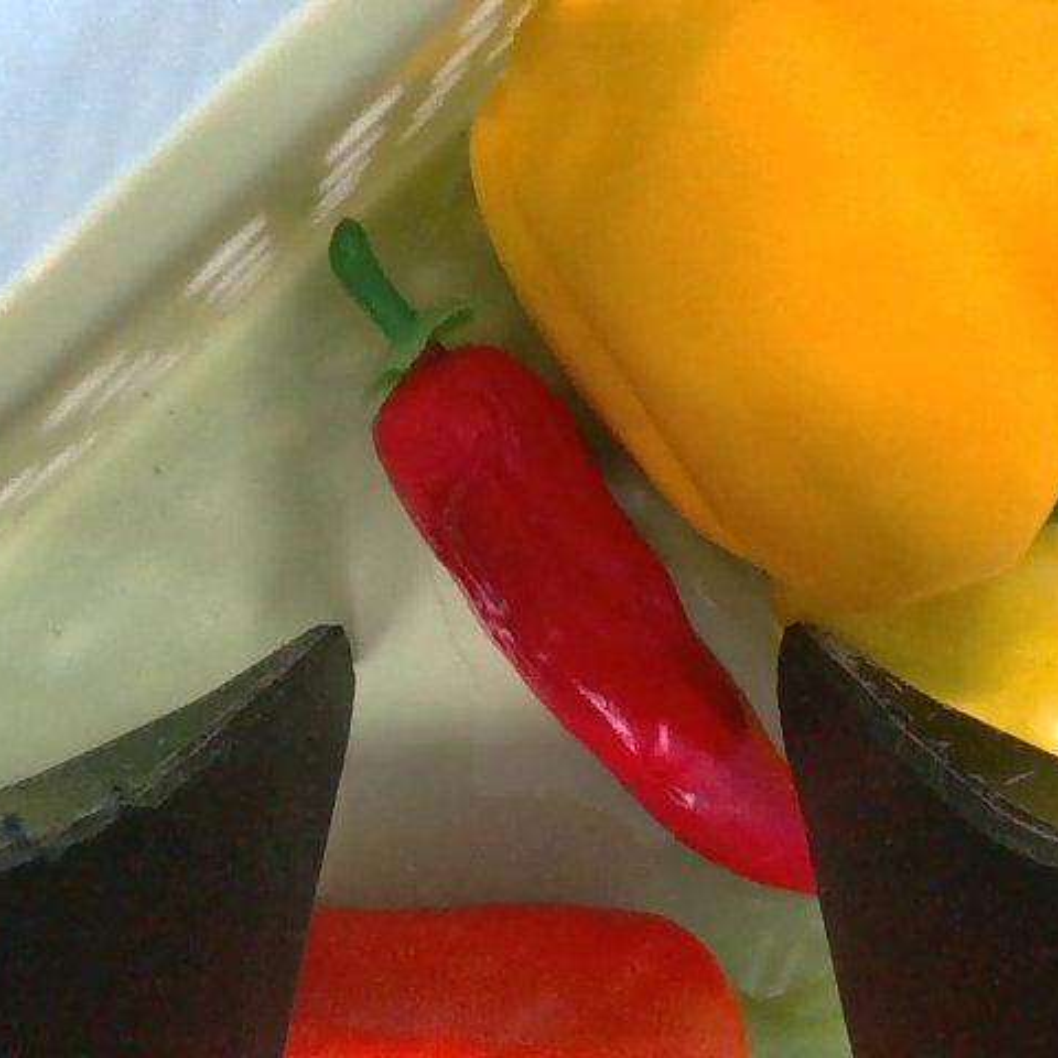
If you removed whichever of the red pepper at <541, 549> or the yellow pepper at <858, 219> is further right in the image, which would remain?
The red pepper.

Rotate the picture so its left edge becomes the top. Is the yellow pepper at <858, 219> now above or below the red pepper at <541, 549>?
Below.

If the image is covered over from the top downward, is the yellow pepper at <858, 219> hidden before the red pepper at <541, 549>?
Yes.

